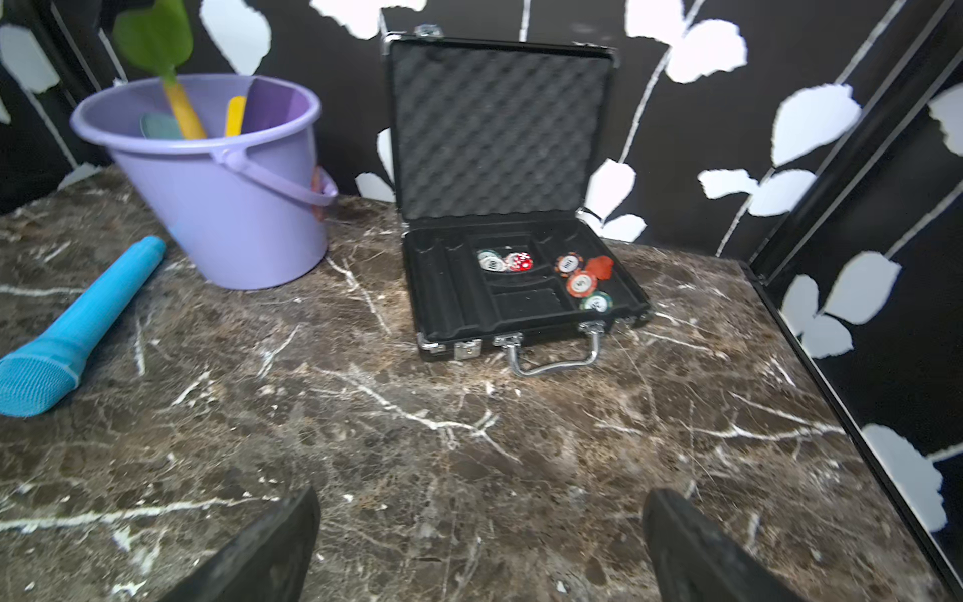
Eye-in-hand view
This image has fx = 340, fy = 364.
How far sideways must you move the gripper to be aligned with the bucket @ 233,218? (in cm) Just the number. Use signs: + is left.
Answer:
25.1
From where this photo was taken, how far away is the bucket @ 233,218? (in cm) Just the number.
Answer:
34.4
In this wrist-cam shot, should you move up or down to point straight at the bucket @ 233,218?
Answer:
up
